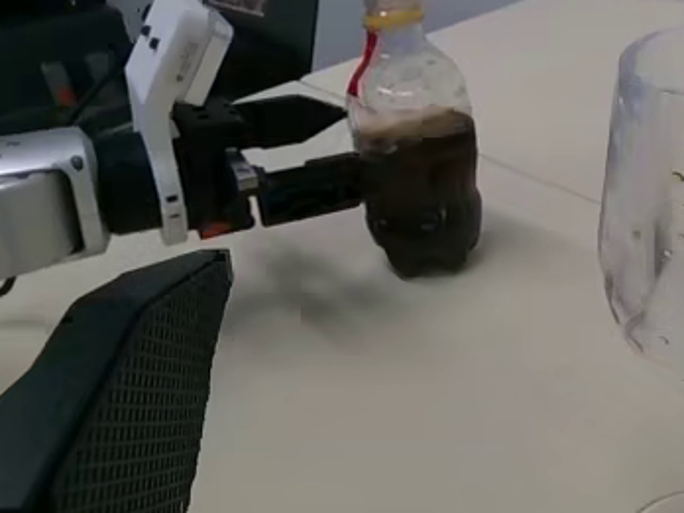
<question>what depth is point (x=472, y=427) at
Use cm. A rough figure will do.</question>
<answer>32 centimetres</answer>
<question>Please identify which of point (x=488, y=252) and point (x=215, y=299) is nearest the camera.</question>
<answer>point (x=215, y=299)</answer>
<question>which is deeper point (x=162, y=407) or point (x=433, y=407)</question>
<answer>point (x=433, y=407)</answer>
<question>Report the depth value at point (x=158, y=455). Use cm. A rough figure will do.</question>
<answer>8 centimetres</answer>
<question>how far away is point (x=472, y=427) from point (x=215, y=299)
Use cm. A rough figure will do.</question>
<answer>24 centimetres</answer>
